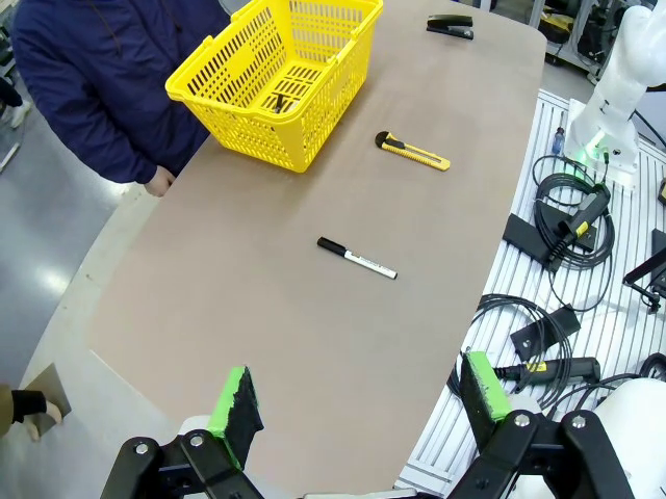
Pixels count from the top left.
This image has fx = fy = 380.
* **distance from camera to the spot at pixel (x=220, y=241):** 0.63 m
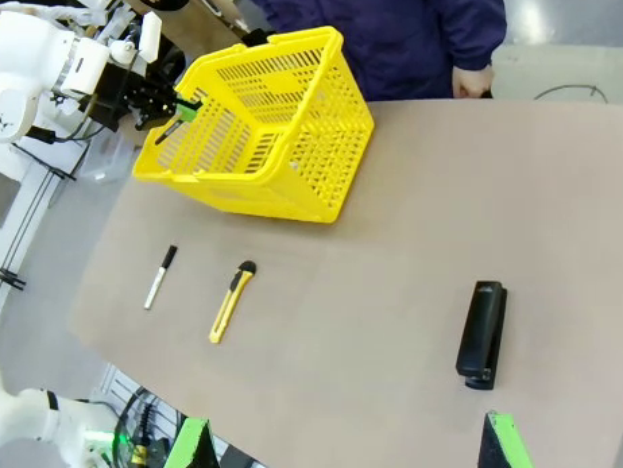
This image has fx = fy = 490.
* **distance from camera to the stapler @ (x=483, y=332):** 0.48 m
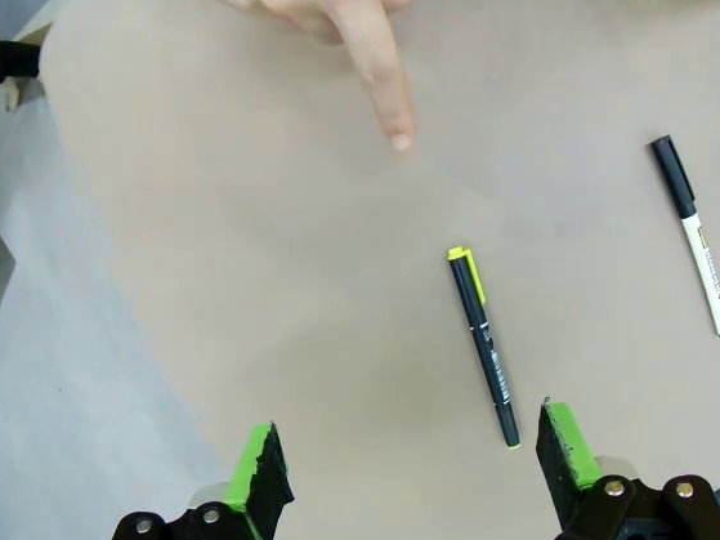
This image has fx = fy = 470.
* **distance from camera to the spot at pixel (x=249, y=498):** 0.11 m
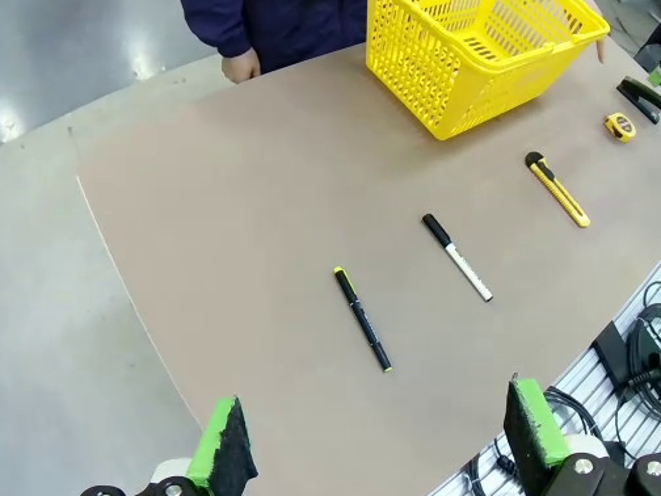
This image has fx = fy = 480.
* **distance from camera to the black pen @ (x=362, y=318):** 0.53 m
